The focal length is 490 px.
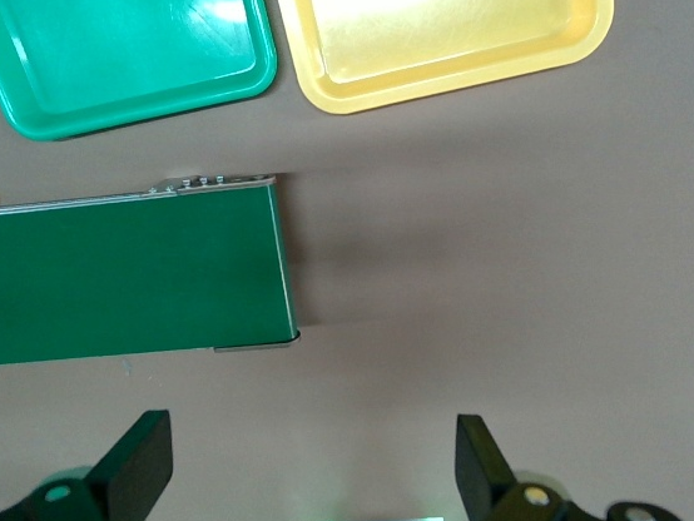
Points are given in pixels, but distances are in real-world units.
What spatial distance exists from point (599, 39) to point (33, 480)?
809 mm

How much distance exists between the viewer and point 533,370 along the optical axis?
0.548m

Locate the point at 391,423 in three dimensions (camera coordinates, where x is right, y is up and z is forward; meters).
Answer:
(0.053, -0.195, 0.582)

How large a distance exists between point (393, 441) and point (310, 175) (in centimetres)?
33.9

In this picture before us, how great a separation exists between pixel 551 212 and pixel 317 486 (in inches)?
17.29

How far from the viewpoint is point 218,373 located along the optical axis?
561 millimetres

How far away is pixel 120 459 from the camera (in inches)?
4.80

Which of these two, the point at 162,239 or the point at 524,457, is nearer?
the point at 162,239

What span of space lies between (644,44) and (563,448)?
455 mm

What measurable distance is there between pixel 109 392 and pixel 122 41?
39.0 centimetres

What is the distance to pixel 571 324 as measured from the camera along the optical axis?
525 mm

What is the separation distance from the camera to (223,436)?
1.953ft

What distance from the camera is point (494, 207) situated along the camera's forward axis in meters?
0.478

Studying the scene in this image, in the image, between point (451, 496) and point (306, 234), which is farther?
point (451, 496)

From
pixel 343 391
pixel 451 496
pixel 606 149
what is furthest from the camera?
pixel 451 496

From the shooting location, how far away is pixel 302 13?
0.401m

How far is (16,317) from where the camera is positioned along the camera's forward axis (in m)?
0.454

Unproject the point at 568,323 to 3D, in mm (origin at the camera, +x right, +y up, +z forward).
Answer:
(240, -69, 525)

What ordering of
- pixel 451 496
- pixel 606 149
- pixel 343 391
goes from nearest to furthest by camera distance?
pixel 606 149
pixel 343 391
pixel 451 496

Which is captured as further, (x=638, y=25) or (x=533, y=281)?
(x=533, y=281)

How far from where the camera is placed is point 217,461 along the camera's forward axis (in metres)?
0.611

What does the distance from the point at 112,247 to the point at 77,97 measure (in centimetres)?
14.8

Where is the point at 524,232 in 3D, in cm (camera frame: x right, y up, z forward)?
(17.9, 2.9, 48.6)
